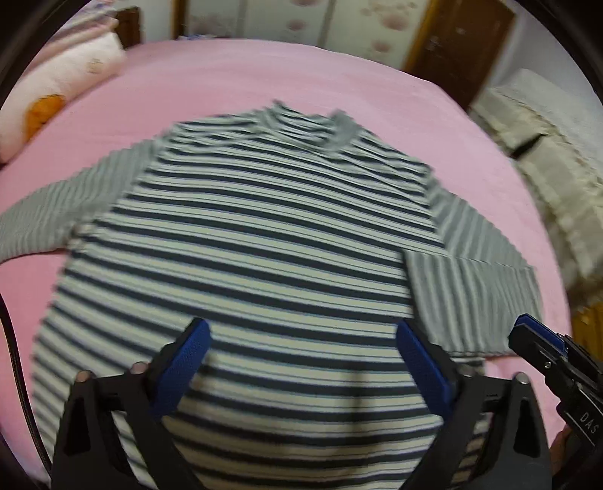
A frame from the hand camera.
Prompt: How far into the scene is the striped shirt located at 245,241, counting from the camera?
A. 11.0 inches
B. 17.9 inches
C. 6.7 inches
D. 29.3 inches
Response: C. 6.7 inches

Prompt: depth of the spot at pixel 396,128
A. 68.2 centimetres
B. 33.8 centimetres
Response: B. 33.8 centimetres

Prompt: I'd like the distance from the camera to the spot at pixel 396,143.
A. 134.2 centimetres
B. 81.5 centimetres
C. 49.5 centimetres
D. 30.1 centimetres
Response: D. 30.1 centimetres

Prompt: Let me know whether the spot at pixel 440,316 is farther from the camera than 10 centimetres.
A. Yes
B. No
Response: A. Yes

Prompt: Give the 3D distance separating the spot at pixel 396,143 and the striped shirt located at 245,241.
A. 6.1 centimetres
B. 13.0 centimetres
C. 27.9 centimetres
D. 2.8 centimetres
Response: C. 27.9 centimetres

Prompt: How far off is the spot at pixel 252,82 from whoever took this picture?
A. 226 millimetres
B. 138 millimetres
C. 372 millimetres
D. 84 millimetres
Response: C. 372 millimetres

